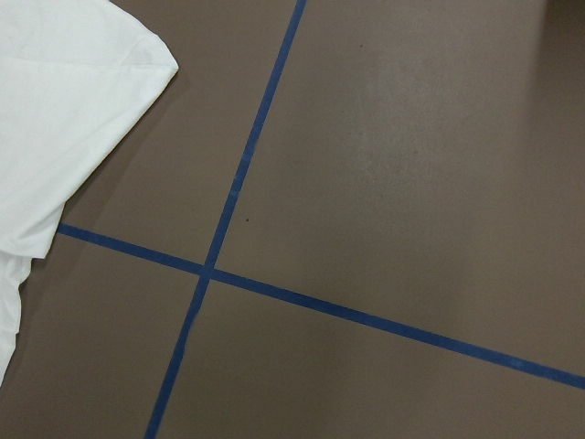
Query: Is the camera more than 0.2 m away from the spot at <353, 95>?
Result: yes
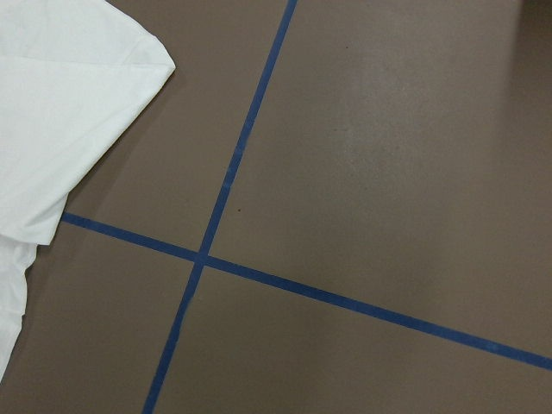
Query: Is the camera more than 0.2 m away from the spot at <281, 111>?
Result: yes
